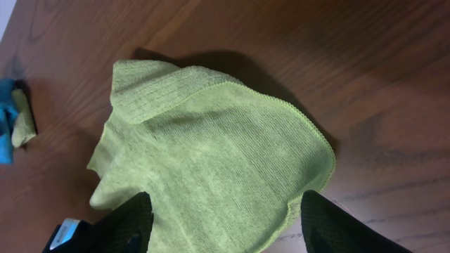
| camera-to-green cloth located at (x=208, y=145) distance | 240 millimetres |
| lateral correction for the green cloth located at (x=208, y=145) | Left |
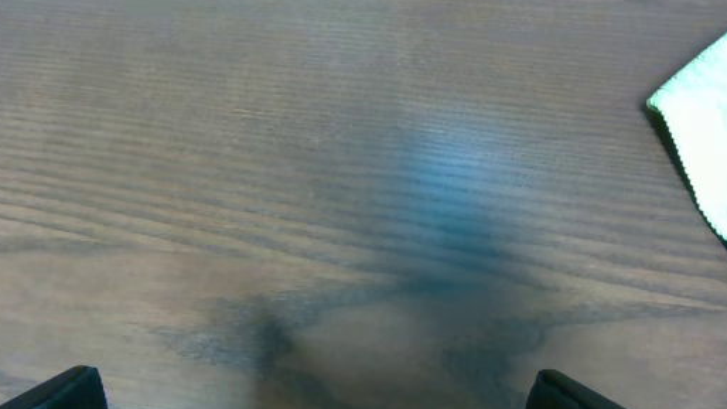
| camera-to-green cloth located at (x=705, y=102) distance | 223 millimetres |
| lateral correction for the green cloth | Right |
